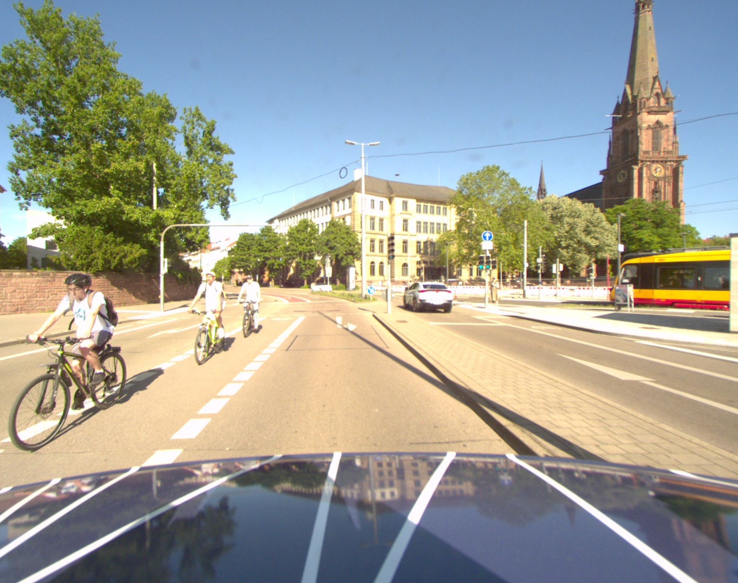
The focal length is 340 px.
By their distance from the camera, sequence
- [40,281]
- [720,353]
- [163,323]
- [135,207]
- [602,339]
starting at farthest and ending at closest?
[135,207] → [40,281] → [163,323] → [602,339] → [720,353]

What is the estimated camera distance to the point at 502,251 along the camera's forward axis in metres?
54.4

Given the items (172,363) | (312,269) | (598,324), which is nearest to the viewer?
(172,363)

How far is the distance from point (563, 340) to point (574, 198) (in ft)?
191

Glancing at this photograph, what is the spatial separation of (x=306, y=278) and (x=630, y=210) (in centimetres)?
6906

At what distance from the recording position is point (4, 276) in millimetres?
15066

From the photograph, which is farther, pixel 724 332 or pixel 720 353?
pixel 724 332

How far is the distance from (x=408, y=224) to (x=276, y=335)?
209ft

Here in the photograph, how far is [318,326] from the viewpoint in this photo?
1262 cm

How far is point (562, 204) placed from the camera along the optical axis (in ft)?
190

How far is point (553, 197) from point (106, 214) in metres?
63.2

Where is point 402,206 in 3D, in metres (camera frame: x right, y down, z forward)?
(6.48, -17.69, 70.40)

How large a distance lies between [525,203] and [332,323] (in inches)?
1897

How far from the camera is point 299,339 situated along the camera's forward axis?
9.79 meters

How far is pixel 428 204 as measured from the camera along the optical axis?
7441cm

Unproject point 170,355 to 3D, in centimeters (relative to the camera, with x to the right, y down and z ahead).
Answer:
(-487, 157, 777)

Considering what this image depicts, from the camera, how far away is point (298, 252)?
6594cm

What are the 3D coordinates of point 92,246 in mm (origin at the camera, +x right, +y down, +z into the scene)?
(-16721, -2661, 18662)

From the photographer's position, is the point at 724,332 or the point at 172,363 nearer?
the point at 172,363

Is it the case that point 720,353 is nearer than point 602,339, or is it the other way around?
point 720,353

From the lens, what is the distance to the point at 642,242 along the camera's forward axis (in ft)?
232

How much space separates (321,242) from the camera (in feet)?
191

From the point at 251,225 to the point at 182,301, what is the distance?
12.3 metres
